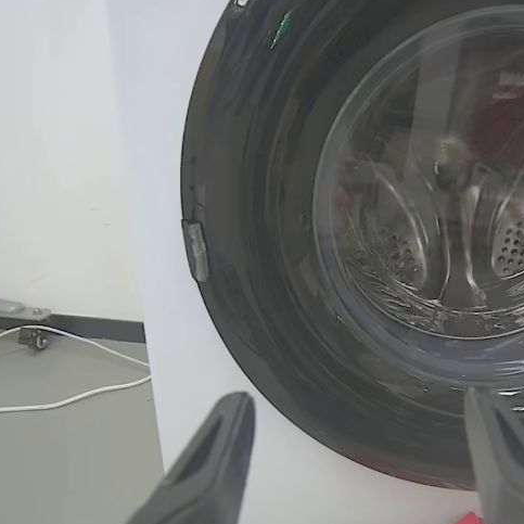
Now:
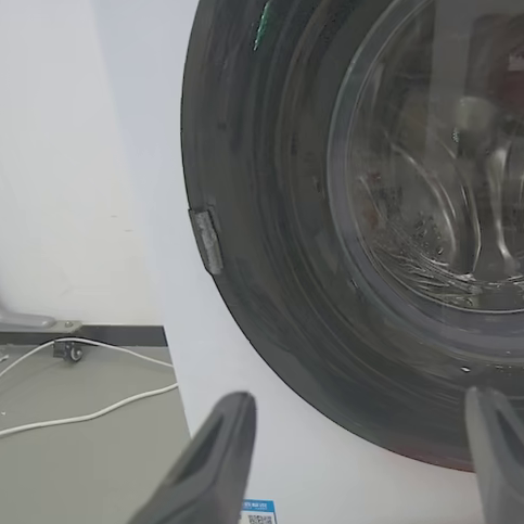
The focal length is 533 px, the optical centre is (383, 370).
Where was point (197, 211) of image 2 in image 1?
[190, 222]
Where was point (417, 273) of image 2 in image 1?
[388, 295]
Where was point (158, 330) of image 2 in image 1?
[134, 326]
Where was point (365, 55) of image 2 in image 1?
[357, 98]
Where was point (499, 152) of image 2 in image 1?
[473, 188]
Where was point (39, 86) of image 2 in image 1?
[33, 76]
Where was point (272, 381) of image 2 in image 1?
[244, 385]
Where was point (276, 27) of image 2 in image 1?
[279, 67]
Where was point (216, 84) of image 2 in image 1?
[219, 110]
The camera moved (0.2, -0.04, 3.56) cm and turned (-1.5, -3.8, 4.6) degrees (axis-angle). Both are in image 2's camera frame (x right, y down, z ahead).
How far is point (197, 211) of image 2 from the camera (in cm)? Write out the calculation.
Same point in image 1: (190, 222)
Lens distortion: small
With the camera's turn undone = (190, 222) rotated by (1.5, 3.8, -4.6) degrees = (216, 225)
Parallax in x = 216 − 197 = 19 px
Pixels from centre = 216 − 383 = -167 px
Depth = (focal length × move right − pixels from centre × move ahead) / parallax = (533 × 0.2 − (-167) × 3.56) / 19 = (106.6 − (-594.52)) / 19 = 701.12 / 19 = 36.9 cm
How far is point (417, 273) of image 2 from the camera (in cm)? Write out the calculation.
Same point in image 1: (388, 295)
Lens distortion: small
With the camera's turn undone = (388, 295) rotated by (1.5, 3.8, -4.6) degrees = (417, 279)
Parallax in y = 279 − 273 = 6 px, too small to triangulate
Depth ≈ 46.6 cm
